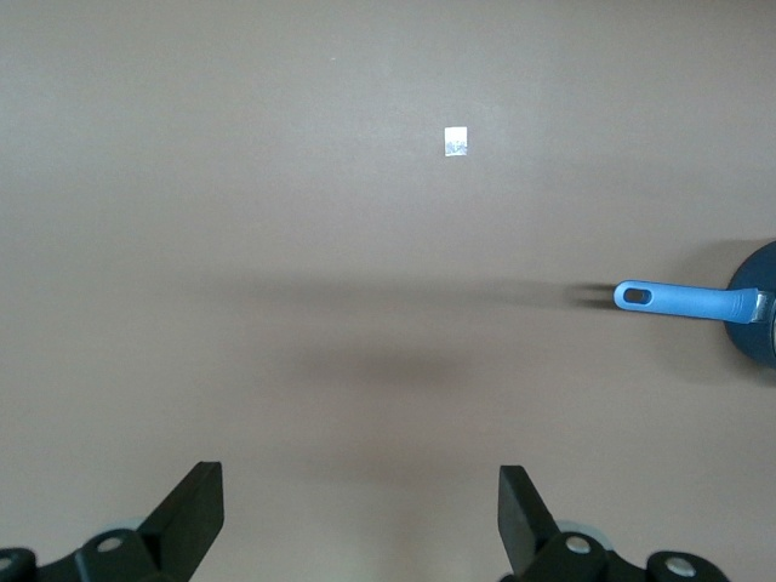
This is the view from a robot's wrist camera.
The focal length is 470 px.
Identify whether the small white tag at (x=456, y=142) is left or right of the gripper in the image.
right
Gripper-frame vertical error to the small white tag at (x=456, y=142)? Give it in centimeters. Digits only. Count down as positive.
-20.1
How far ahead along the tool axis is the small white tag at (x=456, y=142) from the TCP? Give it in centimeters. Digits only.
37.8
